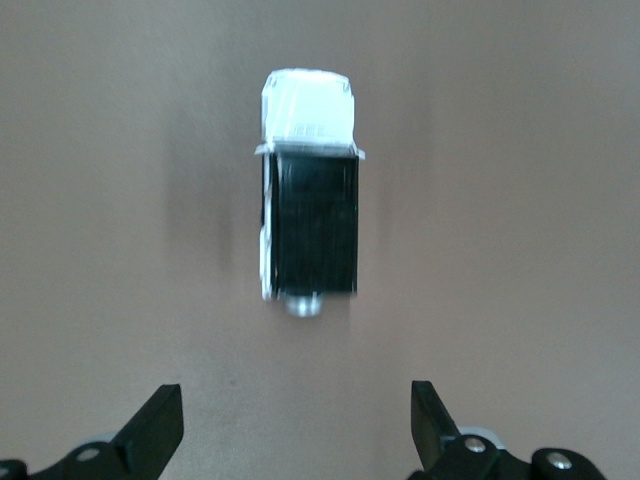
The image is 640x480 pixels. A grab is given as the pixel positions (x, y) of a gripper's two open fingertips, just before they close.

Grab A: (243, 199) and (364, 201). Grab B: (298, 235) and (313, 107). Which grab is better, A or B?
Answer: A

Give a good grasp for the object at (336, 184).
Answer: [[243, 183], [365, 190]]

